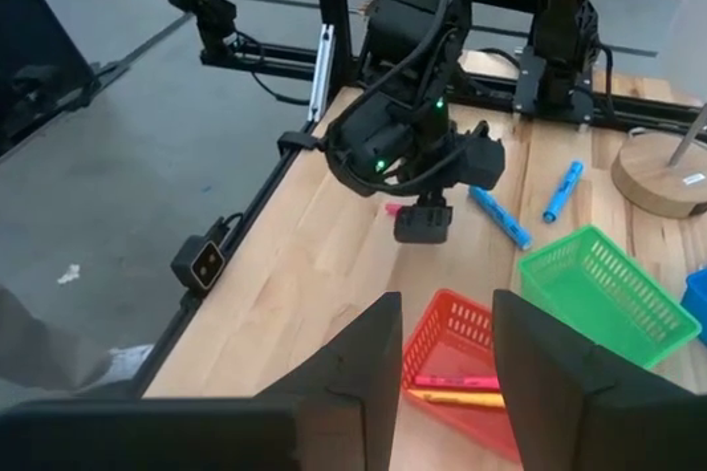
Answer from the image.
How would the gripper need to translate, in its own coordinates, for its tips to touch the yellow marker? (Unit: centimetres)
6.6 cm right, 23.2 cm down, 22.8 cm forward
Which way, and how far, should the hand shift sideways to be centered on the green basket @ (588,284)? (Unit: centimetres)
19.9 cm right
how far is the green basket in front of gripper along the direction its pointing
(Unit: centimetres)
35.5 cm
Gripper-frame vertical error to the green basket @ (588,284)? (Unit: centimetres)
17.6 cm down
